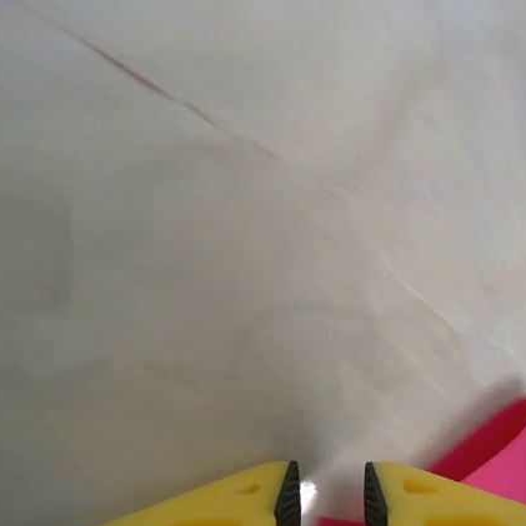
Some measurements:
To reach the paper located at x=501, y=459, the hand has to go right.
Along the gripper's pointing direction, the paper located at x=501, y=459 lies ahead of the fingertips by 2.7cm.
